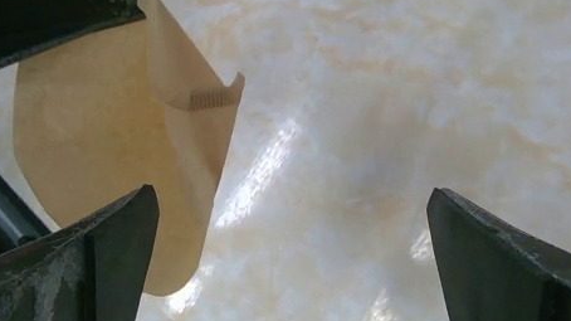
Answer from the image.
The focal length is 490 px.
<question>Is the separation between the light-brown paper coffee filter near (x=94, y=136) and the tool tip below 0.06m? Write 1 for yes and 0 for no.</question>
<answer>0</answer>
